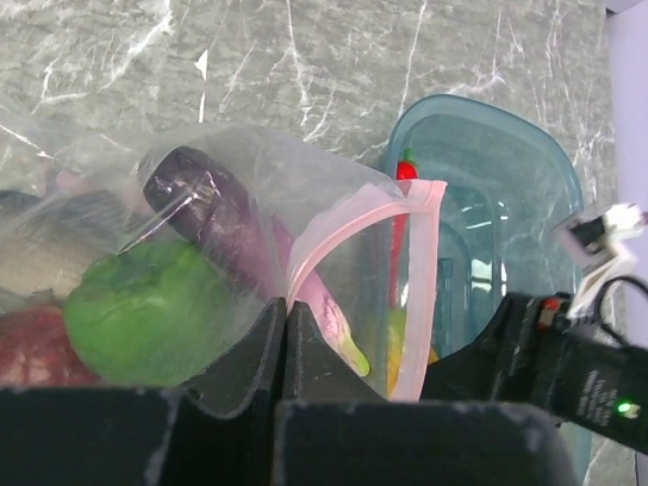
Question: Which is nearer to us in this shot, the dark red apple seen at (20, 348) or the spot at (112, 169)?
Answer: the dark red apple seen at (20, 348)

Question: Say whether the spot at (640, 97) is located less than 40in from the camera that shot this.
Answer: yes

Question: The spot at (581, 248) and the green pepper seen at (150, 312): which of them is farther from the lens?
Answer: the spot at (581, 248)

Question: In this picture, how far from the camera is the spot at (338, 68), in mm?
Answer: 447mm

